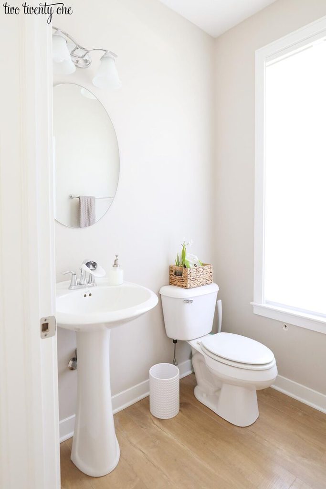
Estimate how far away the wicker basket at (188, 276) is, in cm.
199.7
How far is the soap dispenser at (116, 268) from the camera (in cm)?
155.1
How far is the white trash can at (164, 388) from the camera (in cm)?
173.6
